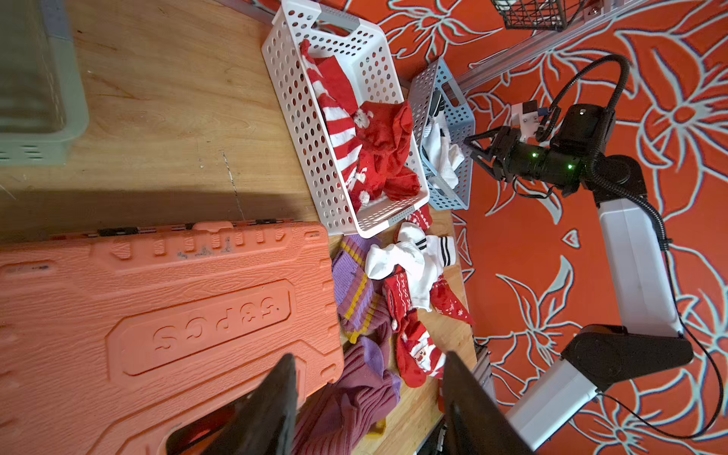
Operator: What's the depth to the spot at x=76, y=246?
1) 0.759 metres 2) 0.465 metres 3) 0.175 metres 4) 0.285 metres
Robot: 3
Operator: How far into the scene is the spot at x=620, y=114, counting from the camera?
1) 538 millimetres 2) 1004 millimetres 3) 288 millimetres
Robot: 1
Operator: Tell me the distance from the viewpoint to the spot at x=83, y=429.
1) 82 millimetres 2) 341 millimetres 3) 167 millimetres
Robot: 3
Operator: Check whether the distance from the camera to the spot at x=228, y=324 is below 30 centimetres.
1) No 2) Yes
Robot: 2
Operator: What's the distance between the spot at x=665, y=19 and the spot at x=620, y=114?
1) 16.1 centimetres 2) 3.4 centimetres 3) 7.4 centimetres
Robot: 1
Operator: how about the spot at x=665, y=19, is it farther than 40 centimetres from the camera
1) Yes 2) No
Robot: 1
